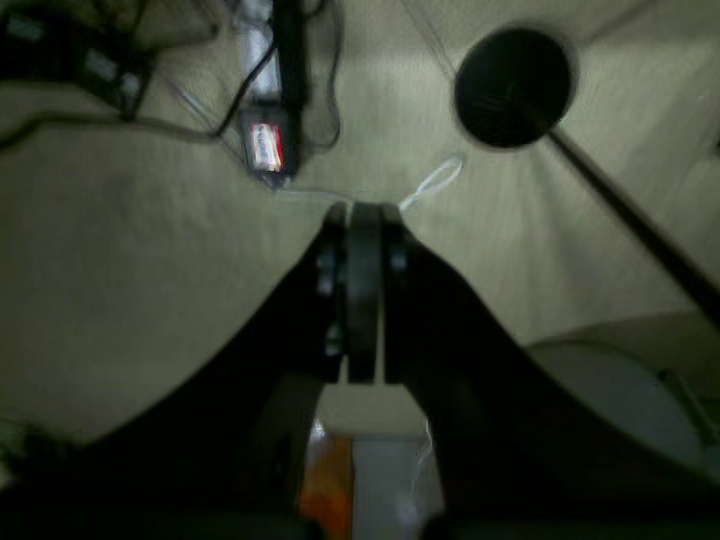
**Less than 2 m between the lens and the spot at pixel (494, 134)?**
yes

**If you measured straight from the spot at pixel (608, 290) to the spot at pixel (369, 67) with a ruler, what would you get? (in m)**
0.813

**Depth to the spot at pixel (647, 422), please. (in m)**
0.975

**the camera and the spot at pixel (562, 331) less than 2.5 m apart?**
yes

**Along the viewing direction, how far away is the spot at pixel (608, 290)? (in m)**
1.046

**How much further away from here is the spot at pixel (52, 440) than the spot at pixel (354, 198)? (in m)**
0.855

